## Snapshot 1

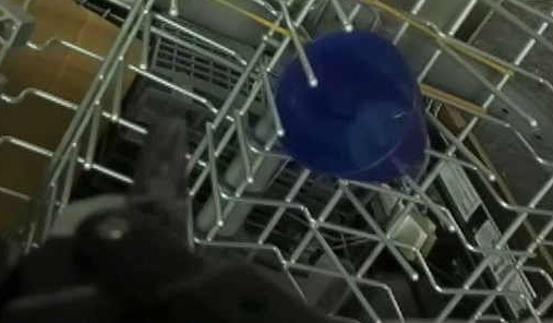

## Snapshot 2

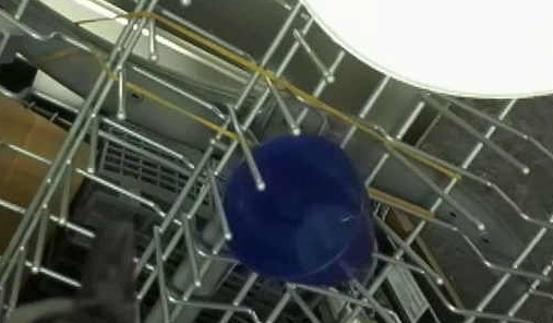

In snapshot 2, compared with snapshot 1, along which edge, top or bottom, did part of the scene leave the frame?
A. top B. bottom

B. bottom

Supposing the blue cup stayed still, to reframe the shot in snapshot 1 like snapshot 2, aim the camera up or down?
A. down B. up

B. up

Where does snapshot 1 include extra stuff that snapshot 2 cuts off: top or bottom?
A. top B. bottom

B. bottom

